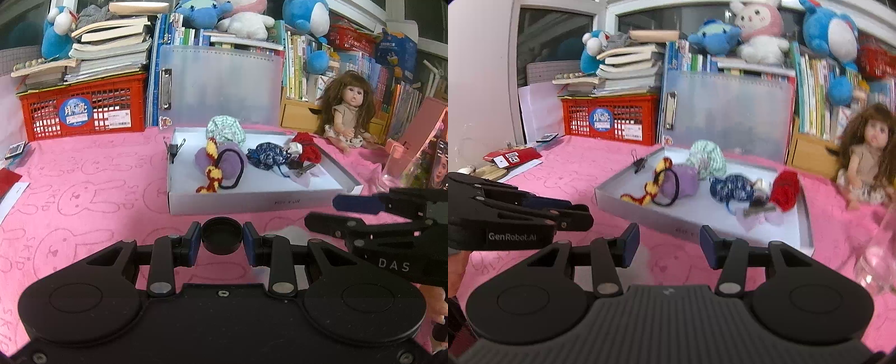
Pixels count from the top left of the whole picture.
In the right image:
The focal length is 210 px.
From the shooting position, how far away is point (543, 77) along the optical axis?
570mm

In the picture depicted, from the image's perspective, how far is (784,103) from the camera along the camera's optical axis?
416 millimetres

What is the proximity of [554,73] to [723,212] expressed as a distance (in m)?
0.72

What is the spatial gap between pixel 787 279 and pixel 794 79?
500 millimetres

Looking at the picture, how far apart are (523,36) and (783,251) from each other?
32.02 inches

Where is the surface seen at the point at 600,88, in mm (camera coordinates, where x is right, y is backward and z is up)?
(-209, -570, 272)

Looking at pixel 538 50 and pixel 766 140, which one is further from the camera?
pixel 538 50

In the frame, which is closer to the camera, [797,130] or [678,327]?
[678,327]

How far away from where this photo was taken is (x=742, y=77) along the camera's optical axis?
0.44 m

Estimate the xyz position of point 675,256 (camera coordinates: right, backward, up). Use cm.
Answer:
(0.7, -22.7, -8.9)

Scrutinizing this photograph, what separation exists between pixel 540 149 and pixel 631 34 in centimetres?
43.8

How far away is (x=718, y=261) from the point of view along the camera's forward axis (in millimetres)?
91

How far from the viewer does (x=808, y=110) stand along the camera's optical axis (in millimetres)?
452

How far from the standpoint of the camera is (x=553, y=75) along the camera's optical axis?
1.971ft

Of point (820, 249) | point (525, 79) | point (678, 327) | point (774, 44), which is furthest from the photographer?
point (525, 79)

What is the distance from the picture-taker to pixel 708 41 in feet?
1.56

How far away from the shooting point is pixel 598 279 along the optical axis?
60mm
